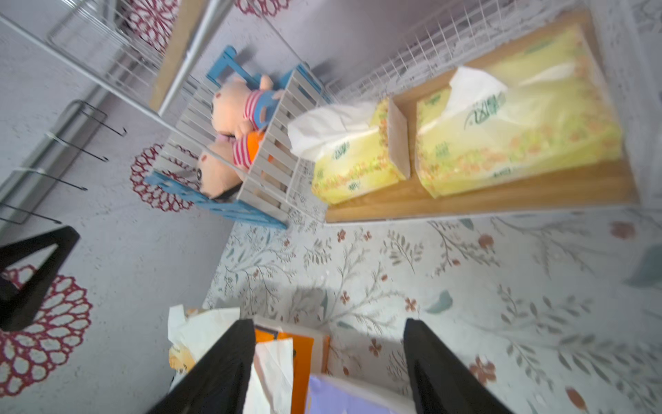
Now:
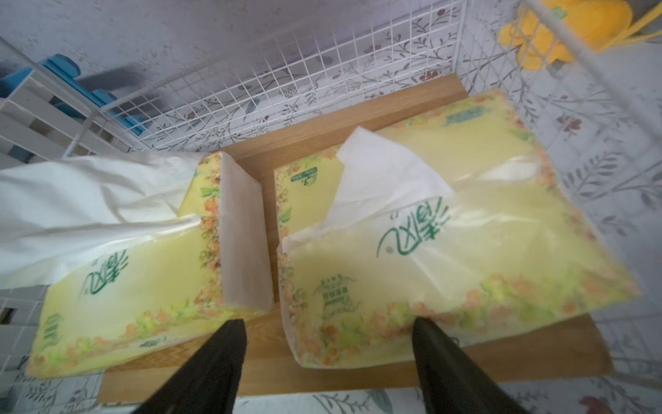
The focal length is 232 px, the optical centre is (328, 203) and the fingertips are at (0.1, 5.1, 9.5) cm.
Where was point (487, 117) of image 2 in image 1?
[553, 45]
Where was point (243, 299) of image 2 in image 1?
[396, 163]
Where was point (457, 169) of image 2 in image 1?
[519, 78]
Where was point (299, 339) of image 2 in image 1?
[422, 167]
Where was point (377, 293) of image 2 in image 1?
[462, 147]
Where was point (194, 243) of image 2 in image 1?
[376, 137]
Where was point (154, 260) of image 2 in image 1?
[360, 144]
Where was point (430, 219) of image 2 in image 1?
[494, 103]
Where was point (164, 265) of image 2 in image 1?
[364, 146]
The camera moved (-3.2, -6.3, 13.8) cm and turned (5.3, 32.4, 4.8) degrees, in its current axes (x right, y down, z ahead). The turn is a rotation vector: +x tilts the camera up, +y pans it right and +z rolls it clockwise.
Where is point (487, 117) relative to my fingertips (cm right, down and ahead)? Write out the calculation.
Same point in image 1: (553, 45)
Lens distortion: small
With the camera's turn undone = (553, 45) rotated by (-5.3, -32.4, -4.8) degrees = (363, 101)
Shift in x = 363 - 487 = -124 px
Pixels from centre = 363 - 328 = 35 px
Depth = (focal length * move right - pixels from centre * move ahead) / shift = (232 * (-3.2) - 35 * 13.8) / (-124) = (-742.4 - 483) / (-124) = -1225.4 / (-124) = 9.9 cm
Right of the camera: about 6.8 cm
Down from the camera: about -3.4 cm
Offset = (right, down, depth) - fingertips = (6.8, -3.4, 9.9) - (0.1, 5.1, 9.5) = (6.7, -8.5, 0.4) cm
Would the fingertips close on that exact spot? no
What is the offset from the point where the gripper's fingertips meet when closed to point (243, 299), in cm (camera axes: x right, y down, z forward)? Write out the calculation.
Same point in image 1: (396, 163)
Lens distortion: small, but non-square pixels can throw off triangulation
Estimated depth: about 12.0 cm
Right of the camera: about -4.4 cm
Down from the camera: about 4.7 cm
Offset = (right, down, depth) - fingertips = (-4.4, 4.7, 12.0) - (0.1, 5.1, 9.5) = (-4.5, -0.4, 2.5) cm
Would the fingertips close on that exact spot? no
